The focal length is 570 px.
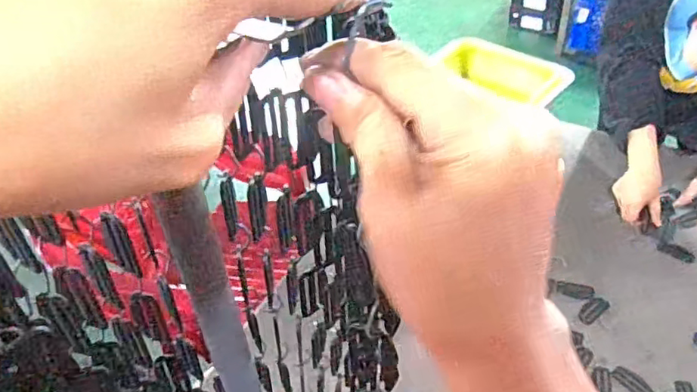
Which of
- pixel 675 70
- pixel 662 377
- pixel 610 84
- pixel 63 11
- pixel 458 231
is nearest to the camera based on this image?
pixel 63 11

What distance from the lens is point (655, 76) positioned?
3.420ft

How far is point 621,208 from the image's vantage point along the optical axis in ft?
3.461

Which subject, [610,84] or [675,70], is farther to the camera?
[610,84]

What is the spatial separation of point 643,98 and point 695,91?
89mm

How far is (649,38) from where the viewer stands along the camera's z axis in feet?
3.332

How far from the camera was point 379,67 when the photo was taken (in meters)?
0.178

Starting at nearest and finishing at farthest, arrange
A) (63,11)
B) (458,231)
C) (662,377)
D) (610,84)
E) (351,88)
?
(63,11), (458,231), (351,88), (662,377), (610,84)

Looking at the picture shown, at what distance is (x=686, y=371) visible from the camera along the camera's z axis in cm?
81.3

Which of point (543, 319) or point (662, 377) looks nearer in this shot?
point (543, 319)

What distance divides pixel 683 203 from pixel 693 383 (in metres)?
0.383

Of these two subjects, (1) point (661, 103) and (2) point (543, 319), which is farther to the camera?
(1) point (661, 103)

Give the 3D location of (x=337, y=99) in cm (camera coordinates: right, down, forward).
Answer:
(-0.4, -3.2, 19.2)

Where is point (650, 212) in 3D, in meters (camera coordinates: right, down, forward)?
(0.554, 0.031, 1.033)

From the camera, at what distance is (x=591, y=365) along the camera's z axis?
2.749ft

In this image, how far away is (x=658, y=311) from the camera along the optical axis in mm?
886

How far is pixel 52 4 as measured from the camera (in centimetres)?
9.7

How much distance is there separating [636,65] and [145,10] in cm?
113.6

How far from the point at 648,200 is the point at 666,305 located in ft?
0.696

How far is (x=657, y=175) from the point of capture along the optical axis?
1.008 meters

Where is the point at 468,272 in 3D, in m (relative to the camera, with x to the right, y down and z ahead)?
(0.035, 0.022, 0.166)

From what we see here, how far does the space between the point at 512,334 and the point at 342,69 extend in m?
0.101

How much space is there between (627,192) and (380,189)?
998mm
